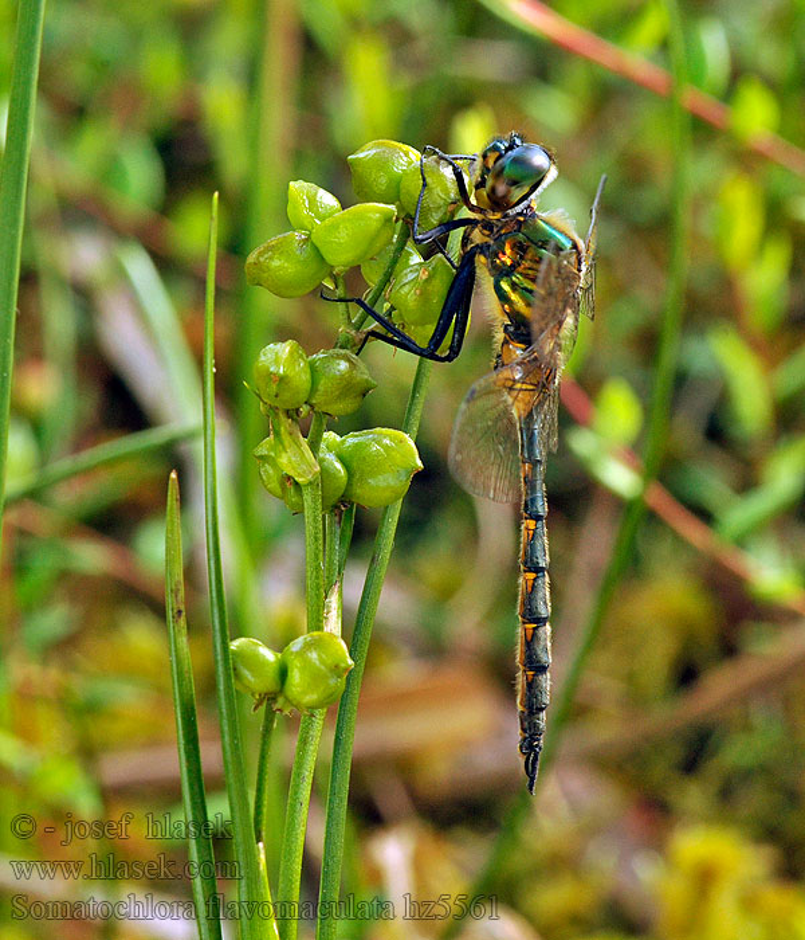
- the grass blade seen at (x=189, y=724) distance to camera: 11.8 cm
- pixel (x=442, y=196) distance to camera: 12.9 cm
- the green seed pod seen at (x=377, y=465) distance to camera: 11.9 cm
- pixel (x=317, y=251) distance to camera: 12.3 cm
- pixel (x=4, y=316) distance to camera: 11.8 cm
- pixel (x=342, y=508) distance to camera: 12.3 cm
